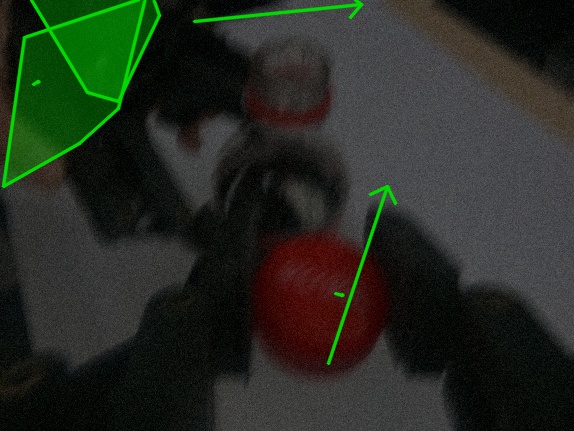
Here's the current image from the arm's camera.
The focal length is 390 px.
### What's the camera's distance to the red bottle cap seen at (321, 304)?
3.2 inches

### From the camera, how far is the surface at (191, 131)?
8.3 inches

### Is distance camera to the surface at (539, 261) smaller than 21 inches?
Yes

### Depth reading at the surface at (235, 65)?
7.7 inches

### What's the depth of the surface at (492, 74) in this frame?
19.1 inches

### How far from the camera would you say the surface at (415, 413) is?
9.8 inches

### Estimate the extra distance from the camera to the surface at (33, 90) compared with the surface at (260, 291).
2.1 inches

